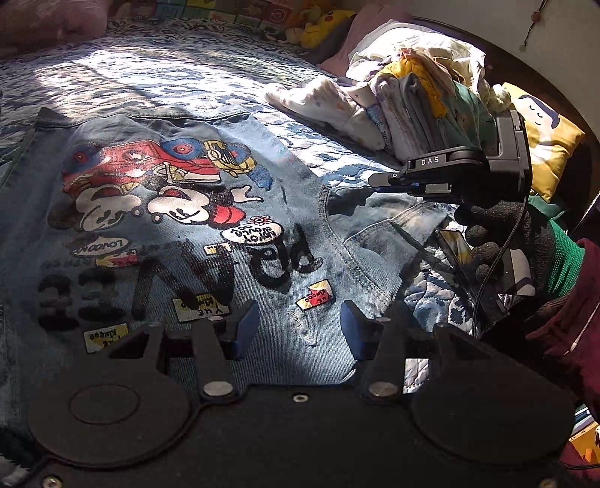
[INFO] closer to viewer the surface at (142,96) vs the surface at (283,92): The surface at (142,96)
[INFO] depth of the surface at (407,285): 28.3 cm
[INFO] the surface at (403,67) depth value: 53.3 cm
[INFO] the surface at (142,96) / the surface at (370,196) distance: 41.2 cm
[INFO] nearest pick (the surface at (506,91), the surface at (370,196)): The surface at (370,196)
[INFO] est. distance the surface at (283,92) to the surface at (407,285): 46.1 cm
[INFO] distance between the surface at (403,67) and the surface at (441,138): 19.3 cm
